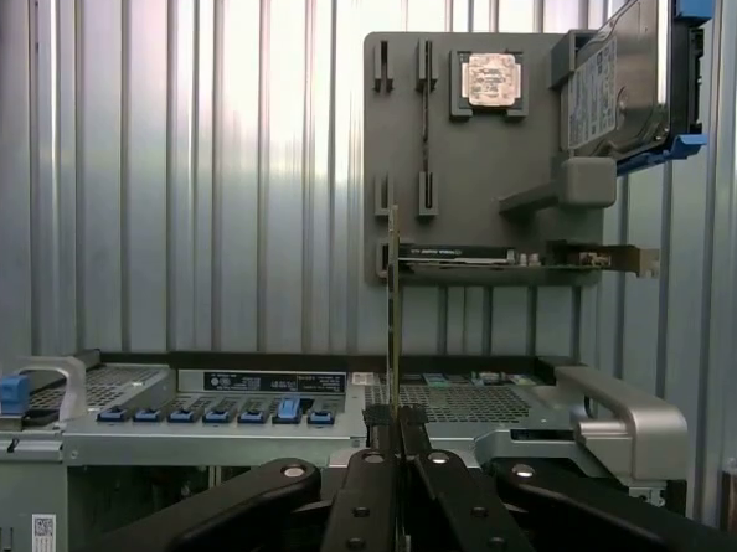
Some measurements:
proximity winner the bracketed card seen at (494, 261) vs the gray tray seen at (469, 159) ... bracketed card
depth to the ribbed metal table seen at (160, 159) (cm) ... 42
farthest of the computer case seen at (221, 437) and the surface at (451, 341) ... surface at (451, 341)
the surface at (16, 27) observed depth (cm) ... 42
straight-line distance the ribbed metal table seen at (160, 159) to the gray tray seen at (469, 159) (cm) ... 27
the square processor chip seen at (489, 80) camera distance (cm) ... 40
